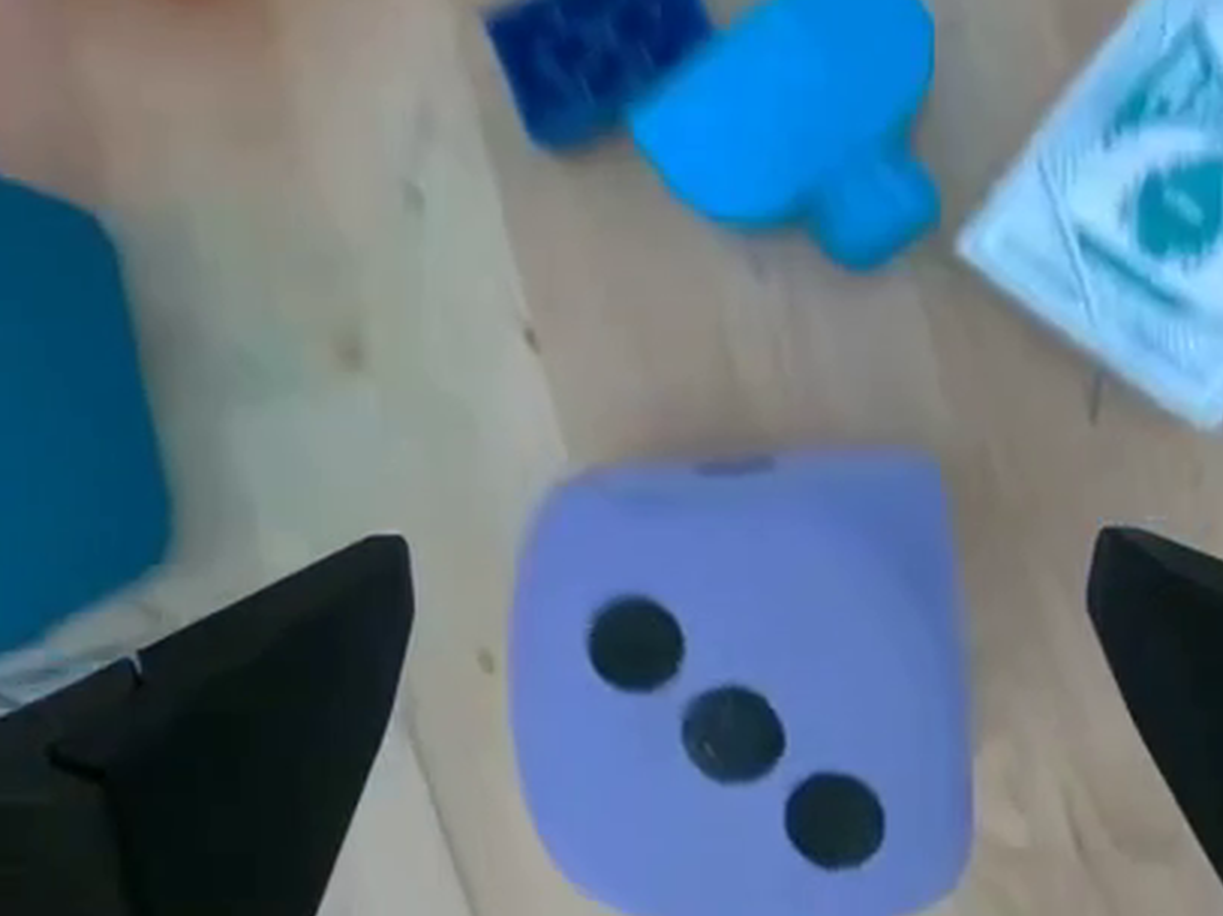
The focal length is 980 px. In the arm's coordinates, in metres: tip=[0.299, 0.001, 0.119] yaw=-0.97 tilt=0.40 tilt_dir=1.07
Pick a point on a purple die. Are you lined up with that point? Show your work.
Purple die: pixel (731, 680)
Spot straight below the gripper: (775, 510)
Error right in the picture ≈ -0.007 m
Error up in the picture ≈ -0.028 m
Picture right, in the arm's axes = (cos(yaw), sin(yaw)) = (cos(-0.97), sin(-0.97)) = (0.565, -0.825)
Picture up, in the arm's axes = (-sin(yaw), cos(yaw)) = (0.825, 0.565)
Move = error right · picture right + error up · picture up = -0.007 · (0.565, -0.825) + (-0.028) · (0.825, 0.565) = (-0.027, -0.010) m
New position = tip + move = (0.299, 0.001) + (-0.027, -0.010) = (0.272, -0.009) m
Distance to move = √((-0.027)² + (-0.010)²) = 0.029 m
Lined up (within 0.02 m)? 0.029 ≥ 0.02, so no
